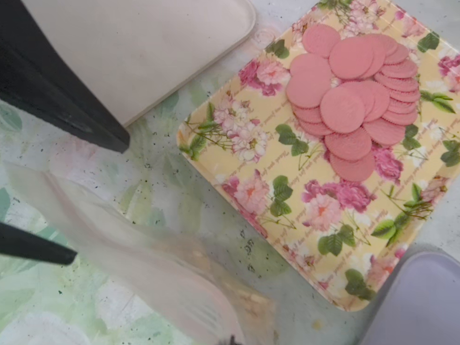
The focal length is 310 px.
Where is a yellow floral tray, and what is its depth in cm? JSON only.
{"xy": [340, 228], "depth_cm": 28.0}
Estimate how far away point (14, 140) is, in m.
0.287
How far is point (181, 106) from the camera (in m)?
0.313
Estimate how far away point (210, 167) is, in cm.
29.2
